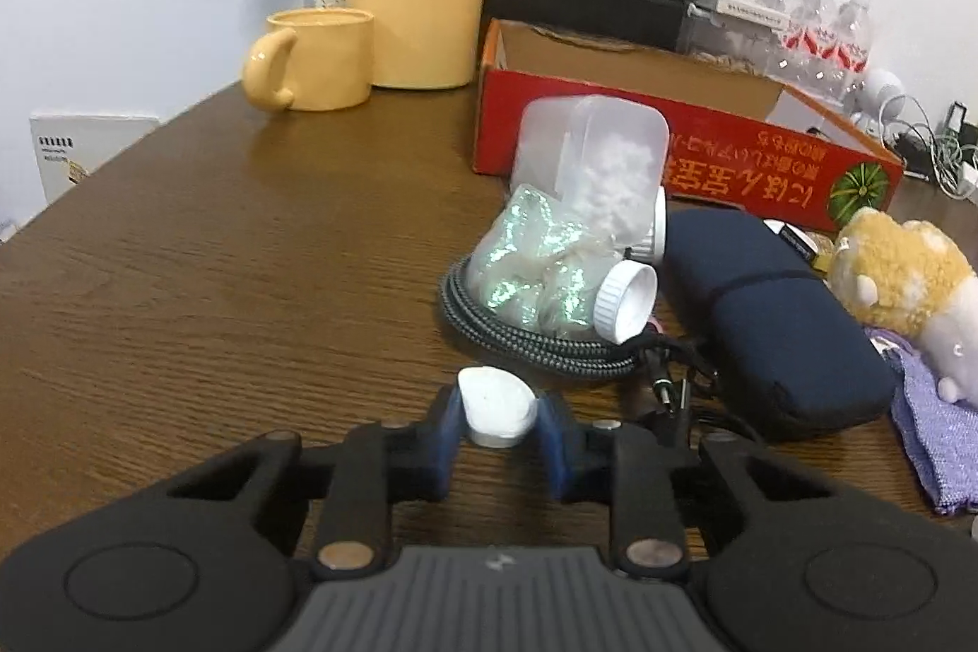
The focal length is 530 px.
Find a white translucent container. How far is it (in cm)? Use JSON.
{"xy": [589, 151], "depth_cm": 22.4}
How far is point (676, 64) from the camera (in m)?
0.50
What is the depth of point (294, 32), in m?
0.36
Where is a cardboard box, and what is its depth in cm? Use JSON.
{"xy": [754, 145], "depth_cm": 31.4}
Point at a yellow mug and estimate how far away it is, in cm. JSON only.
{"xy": [311, 62], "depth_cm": 38.4}
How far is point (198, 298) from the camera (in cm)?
20.5
